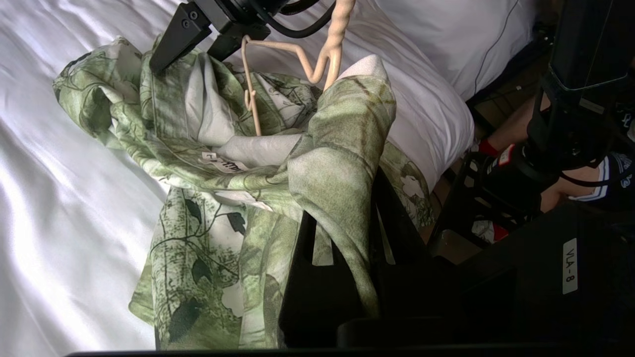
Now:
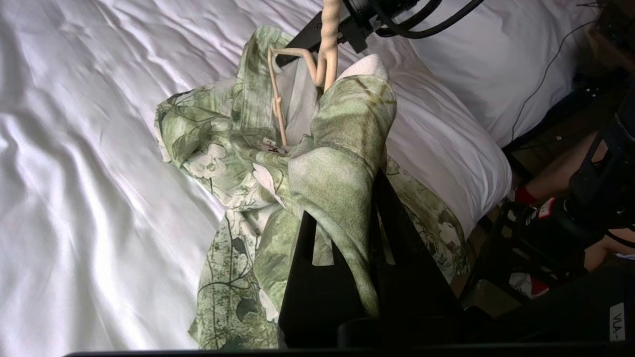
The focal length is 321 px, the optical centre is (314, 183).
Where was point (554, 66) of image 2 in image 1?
[515, 15]
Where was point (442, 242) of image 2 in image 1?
[405, 195]
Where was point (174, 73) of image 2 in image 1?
[95, 24]
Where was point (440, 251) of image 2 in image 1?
[404, 205]
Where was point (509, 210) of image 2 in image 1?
[472, 161]
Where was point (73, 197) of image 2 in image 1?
out of view
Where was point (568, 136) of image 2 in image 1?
[527, 85]
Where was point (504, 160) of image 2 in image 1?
[467, 112]
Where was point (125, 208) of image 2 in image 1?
[46, 182]
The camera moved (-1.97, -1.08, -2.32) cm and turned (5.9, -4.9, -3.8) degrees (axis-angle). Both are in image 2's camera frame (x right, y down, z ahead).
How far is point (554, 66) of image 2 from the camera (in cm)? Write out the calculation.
In image 1: (515, 15)
Lens distortion: small
Corrected for the turn = (515, 15) rotated by (-5.9, 4.9, 3.8) degrees = (555, 61)
Disparity in y = 61 - 66 = -5 px, too small to triangulate
Depth by eye ≈ 105.8 cm
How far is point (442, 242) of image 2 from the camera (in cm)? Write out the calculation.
In image 1: (405, 195)
Lens distortion: small
Corrected for the turn = (405, 195) rotated by (-5.9, 4.9, 3.8) degrees = (434, 236)
Disparity in x = 434 - 442 = -8 px, too small to triangulate
Depth by eye ≈ 46.9 cm
